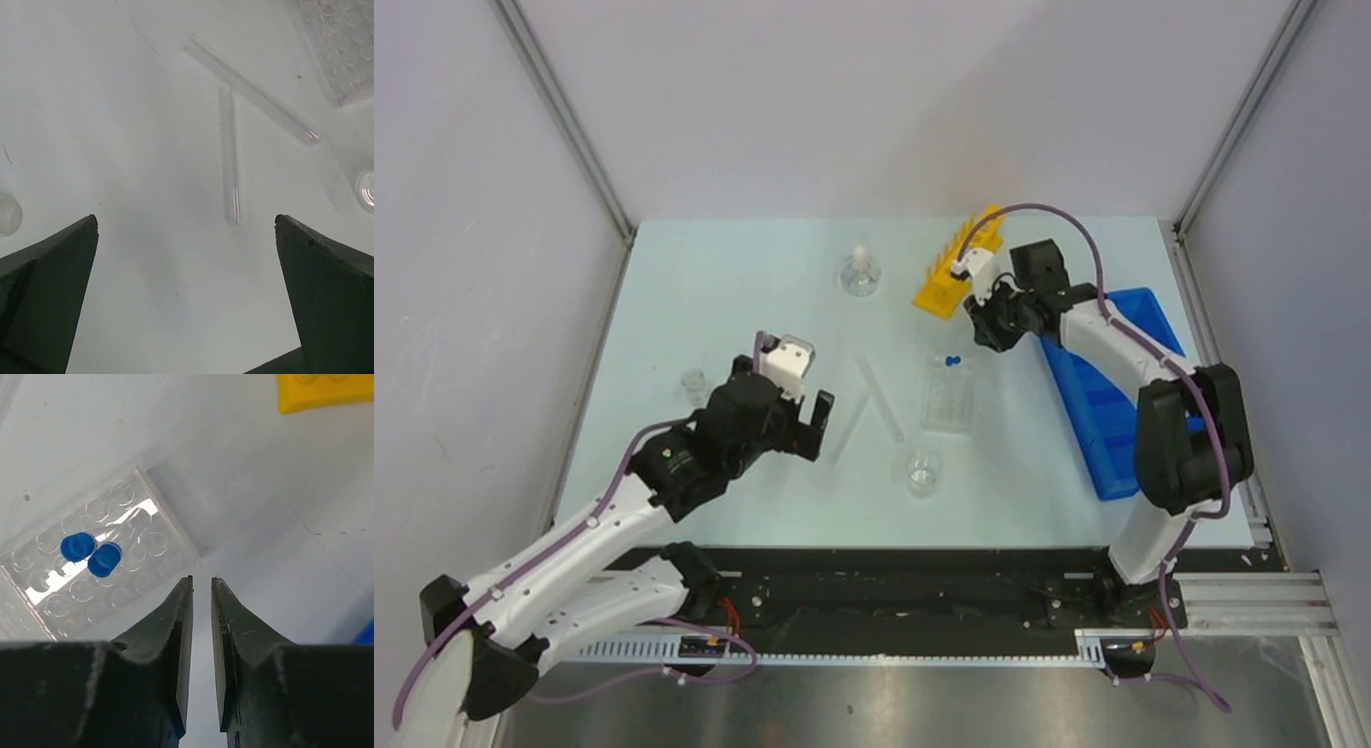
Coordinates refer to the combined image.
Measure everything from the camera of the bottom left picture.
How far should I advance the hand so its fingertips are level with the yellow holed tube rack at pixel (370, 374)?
14.8cm

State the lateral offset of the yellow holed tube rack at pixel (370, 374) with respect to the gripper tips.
right 11.4cm

